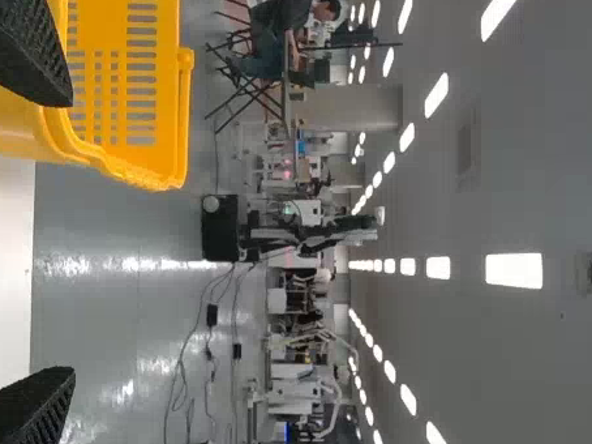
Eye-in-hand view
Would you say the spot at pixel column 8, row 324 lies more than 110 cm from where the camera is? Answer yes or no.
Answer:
No
